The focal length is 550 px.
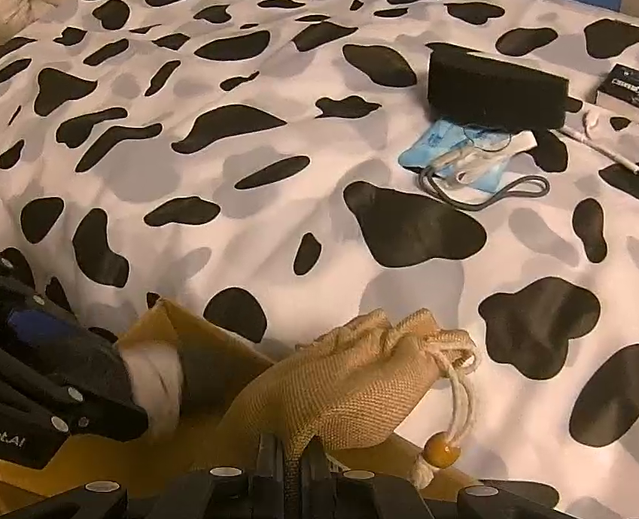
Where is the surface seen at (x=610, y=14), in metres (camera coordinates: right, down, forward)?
(0.348, -0.299, 0.567)

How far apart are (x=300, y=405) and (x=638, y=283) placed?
0.914 ft

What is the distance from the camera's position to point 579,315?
30.5 cm

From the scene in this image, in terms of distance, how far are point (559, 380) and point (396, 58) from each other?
0.371 metres

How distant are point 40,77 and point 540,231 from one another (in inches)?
22.78

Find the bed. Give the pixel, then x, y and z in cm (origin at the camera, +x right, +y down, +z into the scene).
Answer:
[297, 107], at (-1.9, -13.7, 49.8)

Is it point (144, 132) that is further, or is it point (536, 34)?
point (536, 34)

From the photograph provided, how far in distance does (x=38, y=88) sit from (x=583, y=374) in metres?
0.625

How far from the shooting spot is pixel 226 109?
492 mm

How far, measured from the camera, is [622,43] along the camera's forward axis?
541mm

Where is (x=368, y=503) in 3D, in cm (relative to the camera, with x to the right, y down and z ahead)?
(0.9, 4.2, 9.1)

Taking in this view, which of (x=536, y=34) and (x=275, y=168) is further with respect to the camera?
(x=536, y=34)

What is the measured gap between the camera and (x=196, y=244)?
397 millimetres

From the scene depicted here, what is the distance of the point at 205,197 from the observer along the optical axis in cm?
41.9

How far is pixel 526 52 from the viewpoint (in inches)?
22.02

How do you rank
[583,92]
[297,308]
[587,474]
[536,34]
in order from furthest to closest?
[536,34], [583,92], [297,308], [587,474]

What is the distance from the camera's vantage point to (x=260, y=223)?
39.4 cm

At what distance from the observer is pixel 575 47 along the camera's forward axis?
1.817 feet
